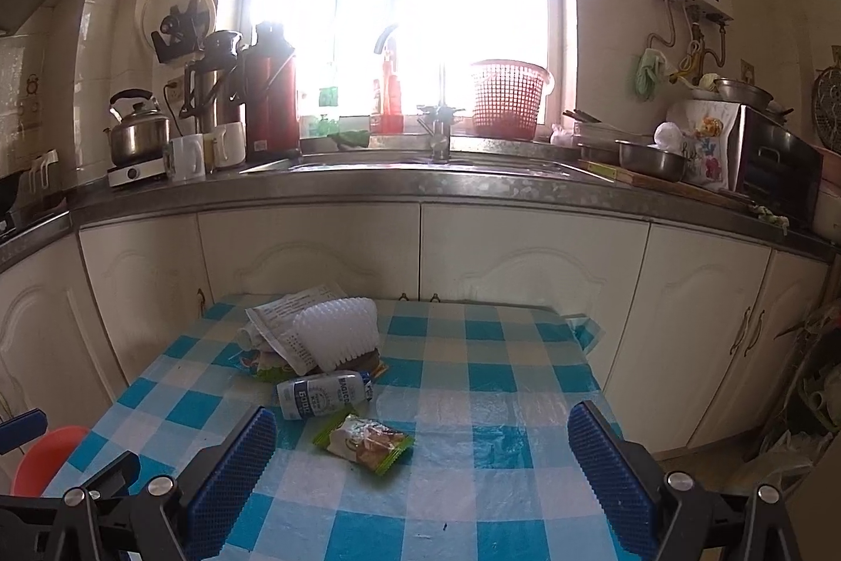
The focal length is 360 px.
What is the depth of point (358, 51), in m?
0.942
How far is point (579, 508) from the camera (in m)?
0.252
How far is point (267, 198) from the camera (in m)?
0.513
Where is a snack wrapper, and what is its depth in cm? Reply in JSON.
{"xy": [367, 443], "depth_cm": 29.9}
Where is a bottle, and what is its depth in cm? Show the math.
Position in the image: (323, 394)
Opposite edges: (321, 374), (328, 415)
Span in the image = √((328 − 321)² + (415 − 374)²) = 42 px
Physical span ≈ 4.1 cm
Distance from the camera = focal length × physical span ÷ span in the image = 360 × 4.1 ÷ 42 = 35.1 cm
